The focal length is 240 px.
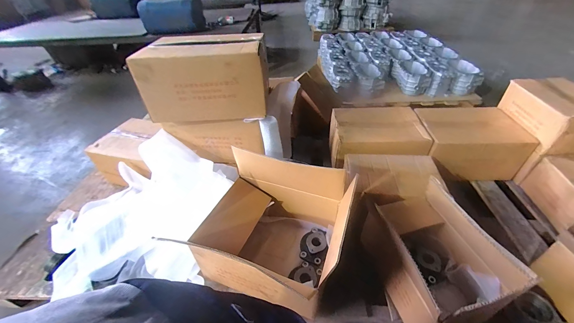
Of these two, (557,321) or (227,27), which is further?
(227,27)

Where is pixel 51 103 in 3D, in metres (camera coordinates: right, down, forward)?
(-1.840, -0.451, 1.905)

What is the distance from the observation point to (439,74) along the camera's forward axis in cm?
166.1

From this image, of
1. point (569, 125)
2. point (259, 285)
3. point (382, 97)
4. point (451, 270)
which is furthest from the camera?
point (382, 97)

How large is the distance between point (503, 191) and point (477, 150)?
25.9 centimetres

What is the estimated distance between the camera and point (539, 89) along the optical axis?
1.053 m

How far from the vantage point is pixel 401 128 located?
3.418ft

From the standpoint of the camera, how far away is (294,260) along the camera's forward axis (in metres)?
0.823

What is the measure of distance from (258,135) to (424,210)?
0.597 metres

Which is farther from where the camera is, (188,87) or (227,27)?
(227,27)

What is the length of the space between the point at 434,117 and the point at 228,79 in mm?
1062

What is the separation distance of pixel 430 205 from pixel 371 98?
1.075 m

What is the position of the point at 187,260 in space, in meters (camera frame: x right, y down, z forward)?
(-0.333, 0.332, 0.817)

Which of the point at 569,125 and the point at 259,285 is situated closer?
the point at 259,285

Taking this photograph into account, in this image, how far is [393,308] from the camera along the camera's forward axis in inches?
27.74

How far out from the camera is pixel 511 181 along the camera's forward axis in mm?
1093

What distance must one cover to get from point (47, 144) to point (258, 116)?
5.220 feet

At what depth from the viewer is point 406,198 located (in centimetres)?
81.1

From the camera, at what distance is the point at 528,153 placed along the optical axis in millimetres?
980

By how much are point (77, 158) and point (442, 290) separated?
6.323 ft

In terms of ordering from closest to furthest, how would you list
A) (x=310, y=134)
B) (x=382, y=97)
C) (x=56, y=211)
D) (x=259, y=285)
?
(x=259, y=285) < (x=56, y=211) < (x=310, y=134) < (x=382, y=97)

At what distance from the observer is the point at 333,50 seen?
2.085m

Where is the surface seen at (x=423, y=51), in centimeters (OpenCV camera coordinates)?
(113.0, -90.5, 201.7)
